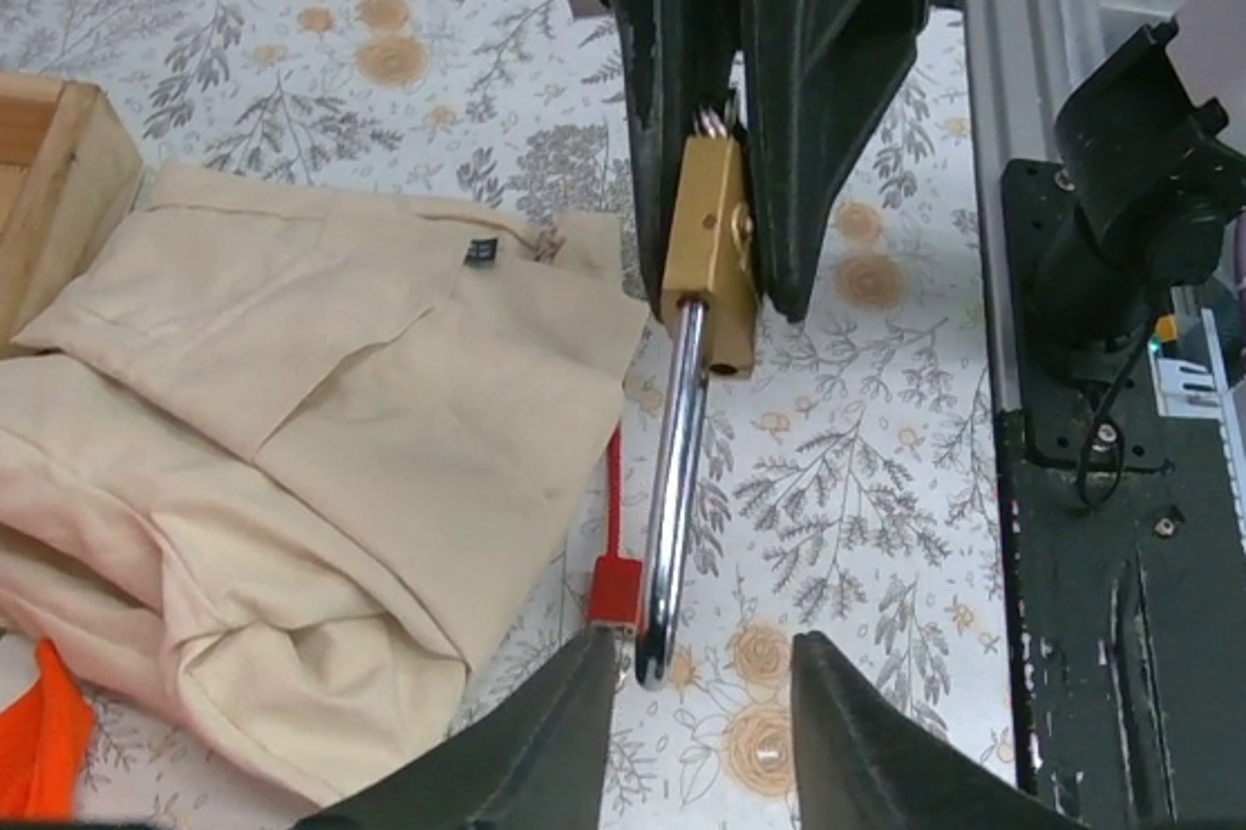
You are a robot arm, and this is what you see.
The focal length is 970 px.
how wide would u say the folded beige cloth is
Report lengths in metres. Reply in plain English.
Best guess: 0.238m.
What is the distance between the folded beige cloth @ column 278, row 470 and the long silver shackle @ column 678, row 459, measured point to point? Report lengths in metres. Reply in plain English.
Looks like 0.272m.
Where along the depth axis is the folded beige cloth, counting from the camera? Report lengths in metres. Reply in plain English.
0.358m, roughly.
